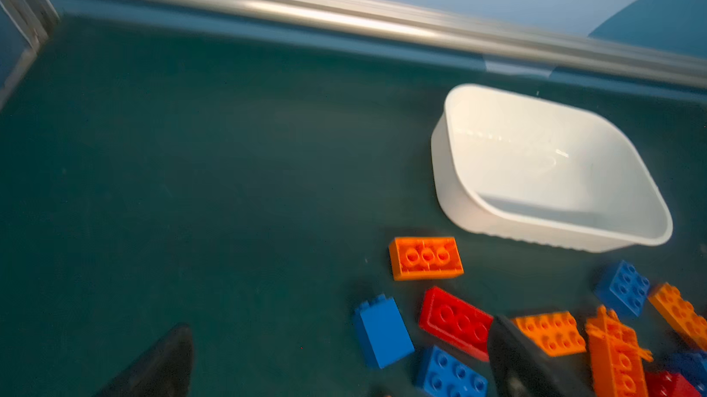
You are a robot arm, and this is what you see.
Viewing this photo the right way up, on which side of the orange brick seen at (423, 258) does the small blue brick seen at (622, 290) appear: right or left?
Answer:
right
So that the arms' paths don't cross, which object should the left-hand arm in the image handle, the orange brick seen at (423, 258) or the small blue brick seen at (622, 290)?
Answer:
the orange brick
